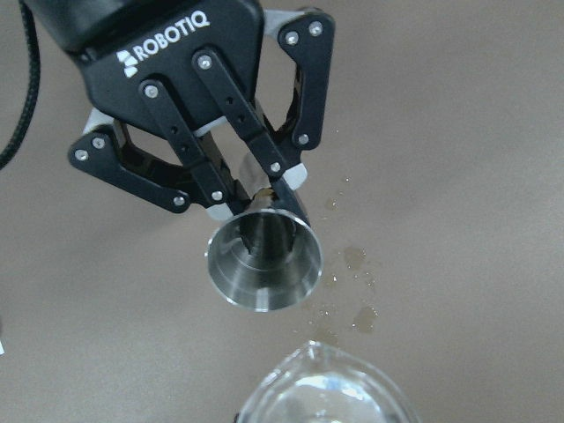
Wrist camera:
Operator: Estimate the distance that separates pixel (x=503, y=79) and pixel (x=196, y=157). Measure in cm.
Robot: 25.8 cm
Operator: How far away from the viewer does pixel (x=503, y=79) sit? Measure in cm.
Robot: 31.0 cm
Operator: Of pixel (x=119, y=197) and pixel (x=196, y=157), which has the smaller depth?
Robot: pixel (x=196, y=157)
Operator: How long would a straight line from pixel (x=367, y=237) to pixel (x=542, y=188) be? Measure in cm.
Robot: 13.8 cm
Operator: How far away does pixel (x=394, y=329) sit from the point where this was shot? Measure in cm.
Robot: 33.4 cm
